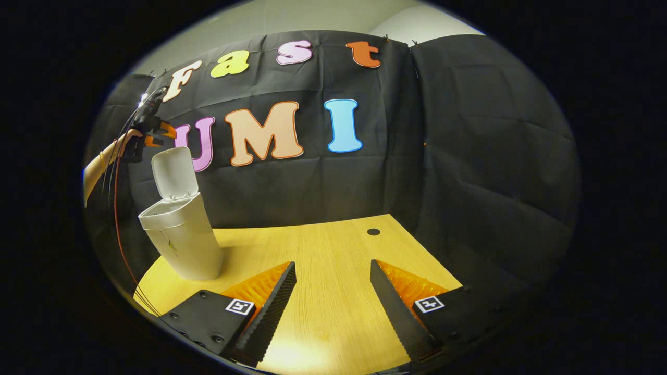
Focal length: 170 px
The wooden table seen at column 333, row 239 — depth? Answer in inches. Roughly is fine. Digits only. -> 26
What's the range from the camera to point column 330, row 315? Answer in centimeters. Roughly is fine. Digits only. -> 32
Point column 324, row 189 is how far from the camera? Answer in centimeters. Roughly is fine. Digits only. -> 79
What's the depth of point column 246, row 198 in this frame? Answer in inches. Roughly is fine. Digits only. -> 30
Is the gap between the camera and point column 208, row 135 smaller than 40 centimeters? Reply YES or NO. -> NO
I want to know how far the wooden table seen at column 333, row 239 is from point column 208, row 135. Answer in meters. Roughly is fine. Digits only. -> 0.81
